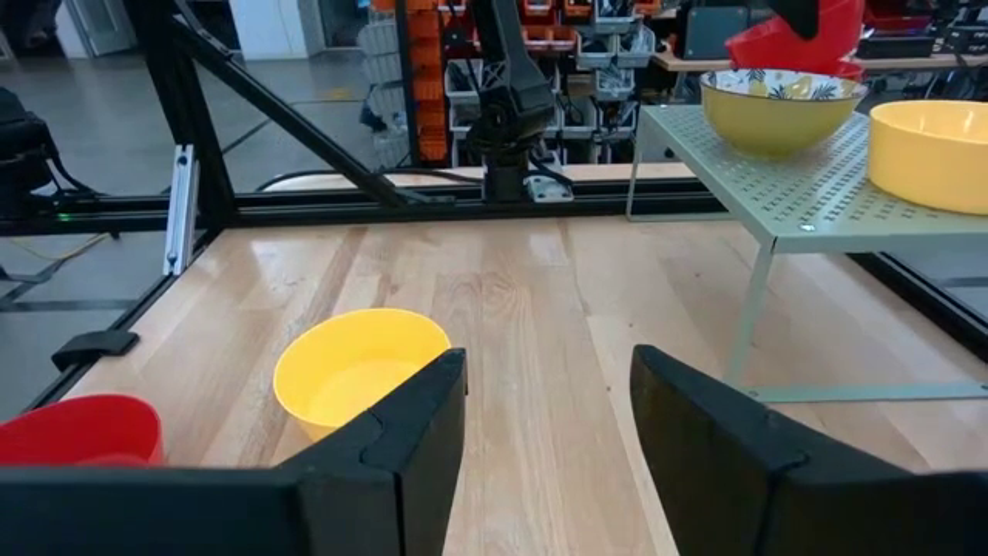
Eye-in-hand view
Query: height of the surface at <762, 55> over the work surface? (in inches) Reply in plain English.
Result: It's 8 inches up.
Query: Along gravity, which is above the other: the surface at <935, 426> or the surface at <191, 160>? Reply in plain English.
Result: The surface at <191, 160> is higher.
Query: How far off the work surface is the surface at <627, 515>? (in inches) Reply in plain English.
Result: It's 0 inches up.
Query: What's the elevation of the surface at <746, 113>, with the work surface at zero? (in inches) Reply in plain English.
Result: Its height is 7 inches.
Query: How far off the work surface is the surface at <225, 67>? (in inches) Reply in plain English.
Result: It's 7 inches up.
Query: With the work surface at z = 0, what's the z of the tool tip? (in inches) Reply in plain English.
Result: The tips are 8 inches up.
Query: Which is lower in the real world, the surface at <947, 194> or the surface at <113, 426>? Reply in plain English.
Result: It's the surface at <113, 426>.
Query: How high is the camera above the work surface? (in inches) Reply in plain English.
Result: The camera is at 11 inches.
